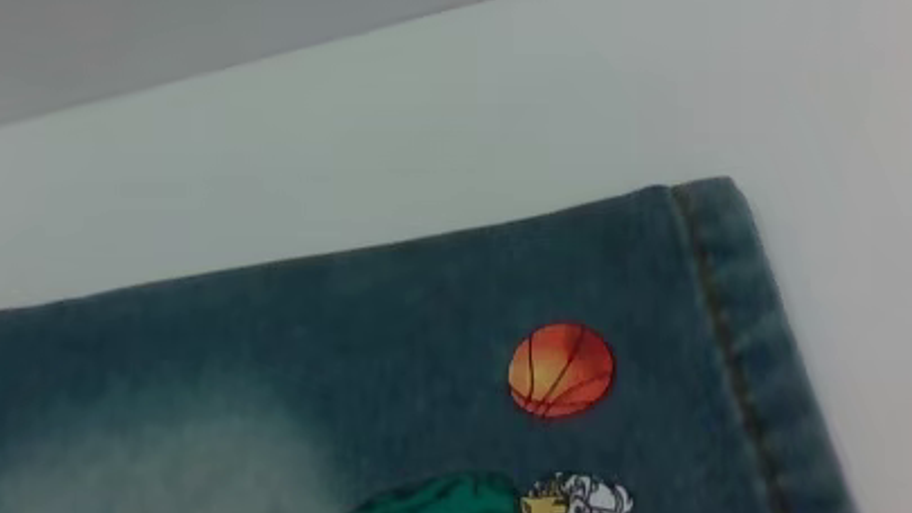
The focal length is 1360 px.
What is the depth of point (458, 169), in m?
0.394
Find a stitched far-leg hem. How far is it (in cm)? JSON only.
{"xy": [773, 408], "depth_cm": 29.2}
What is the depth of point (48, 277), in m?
0.436
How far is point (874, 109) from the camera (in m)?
0.346
